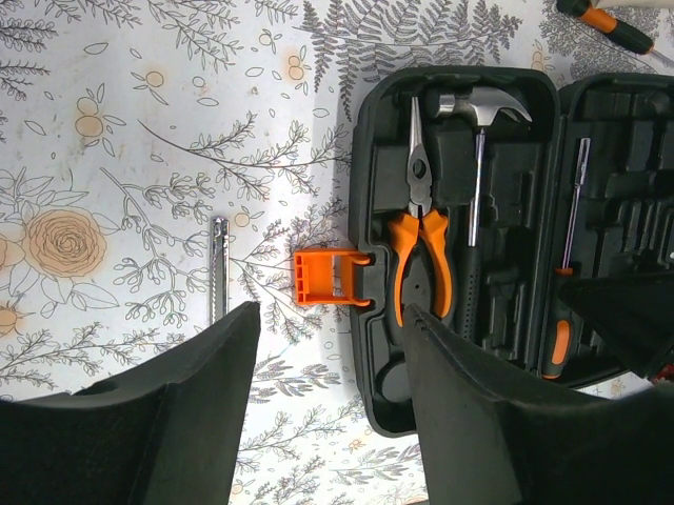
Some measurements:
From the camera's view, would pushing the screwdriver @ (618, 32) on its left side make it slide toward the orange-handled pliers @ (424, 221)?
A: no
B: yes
A
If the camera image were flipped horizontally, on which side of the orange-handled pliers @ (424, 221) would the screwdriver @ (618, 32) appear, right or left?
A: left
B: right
A
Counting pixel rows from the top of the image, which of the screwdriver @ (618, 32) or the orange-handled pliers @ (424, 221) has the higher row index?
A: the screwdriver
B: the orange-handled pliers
B
